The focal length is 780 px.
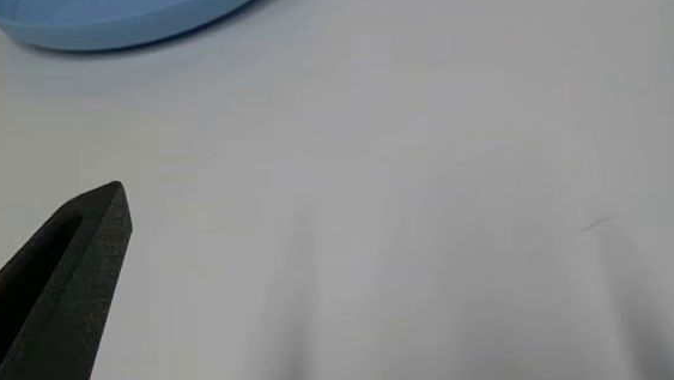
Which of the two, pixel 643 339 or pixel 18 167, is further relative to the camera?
pixel 18 167

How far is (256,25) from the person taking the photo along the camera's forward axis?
41.9cm

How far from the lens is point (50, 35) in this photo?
0.398m

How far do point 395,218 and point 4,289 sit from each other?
193 mm

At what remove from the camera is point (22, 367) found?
89mm

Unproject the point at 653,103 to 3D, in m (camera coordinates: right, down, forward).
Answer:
(0.129, -0.035, 0.316)

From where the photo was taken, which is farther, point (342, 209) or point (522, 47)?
point (522, 47)

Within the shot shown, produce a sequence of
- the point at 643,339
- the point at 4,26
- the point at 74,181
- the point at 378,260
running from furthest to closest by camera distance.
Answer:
the point at 4,26, the point at 74,181, the point at 378,260, the point at 643,339

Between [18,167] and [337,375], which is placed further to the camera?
[18,167]

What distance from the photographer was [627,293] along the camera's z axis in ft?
0.785

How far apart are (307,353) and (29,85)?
0.241 metres

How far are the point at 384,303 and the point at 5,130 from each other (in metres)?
0.219

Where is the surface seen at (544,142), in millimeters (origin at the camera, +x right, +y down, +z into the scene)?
(82, -19, 306)

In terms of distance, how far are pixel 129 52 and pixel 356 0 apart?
12.4 cm

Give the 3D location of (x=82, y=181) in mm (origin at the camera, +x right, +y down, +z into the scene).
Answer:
(-107, -3, 327)

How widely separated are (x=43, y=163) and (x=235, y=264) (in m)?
0.121

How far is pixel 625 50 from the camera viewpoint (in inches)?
13.80

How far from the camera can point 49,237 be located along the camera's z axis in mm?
113

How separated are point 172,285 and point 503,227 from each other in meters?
0.118

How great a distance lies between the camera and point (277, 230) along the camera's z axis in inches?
11.26

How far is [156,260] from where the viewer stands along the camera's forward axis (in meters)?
0.282

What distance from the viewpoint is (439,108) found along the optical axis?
1.100 ft

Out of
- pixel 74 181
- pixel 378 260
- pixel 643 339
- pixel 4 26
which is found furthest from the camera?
pixel 4 26
